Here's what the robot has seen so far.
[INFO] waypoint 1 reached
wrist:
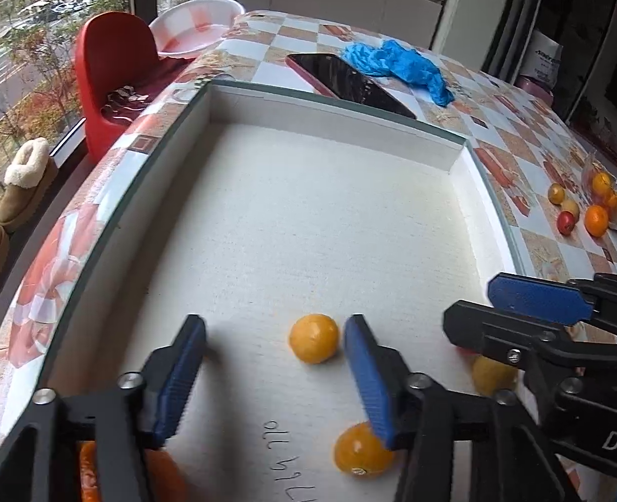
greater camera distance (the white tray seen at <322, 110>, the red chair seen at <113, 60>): red chair
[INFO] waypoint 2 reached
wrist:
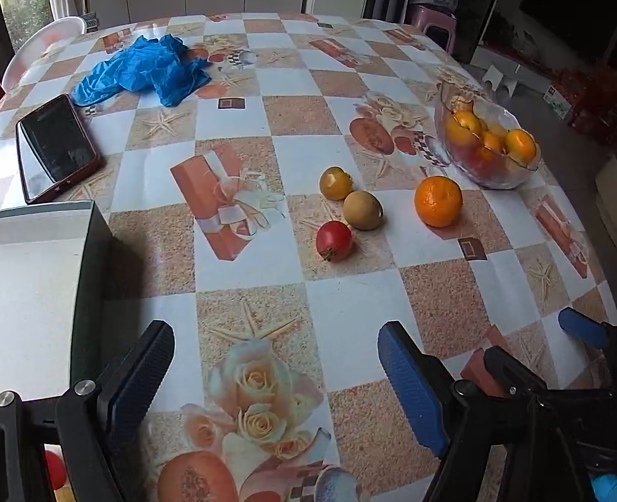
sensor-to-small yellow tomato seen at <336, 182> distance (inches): 8
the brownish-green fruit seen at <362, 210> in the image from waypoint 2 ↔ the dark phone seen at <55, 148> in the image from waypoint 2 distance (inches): 11
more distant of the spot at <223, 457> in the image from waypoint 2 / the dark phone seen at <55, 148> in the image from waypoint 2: dark phone seen at <55, 148> in the image from waypoint 2
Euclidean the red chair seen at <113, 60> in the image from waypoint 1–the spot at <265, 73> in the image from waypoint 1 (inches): 25
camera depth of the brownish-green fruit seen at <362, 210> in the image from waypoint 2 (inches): 8
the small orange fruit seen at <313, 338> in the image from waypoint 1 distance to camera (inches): 5
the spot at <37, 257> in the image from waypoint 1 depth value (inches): 5
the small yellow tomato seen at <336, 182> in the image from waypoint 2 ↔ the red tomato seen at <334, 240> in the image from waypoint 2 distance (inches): 2
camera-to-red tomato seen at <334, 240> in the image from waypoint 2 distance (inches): 7
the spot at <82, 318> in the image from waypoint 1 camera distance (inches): 4
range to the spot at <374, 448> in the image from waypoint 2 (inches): 5
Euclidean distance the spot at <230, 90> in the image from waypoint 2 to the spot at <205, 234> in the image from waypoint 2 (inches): 7
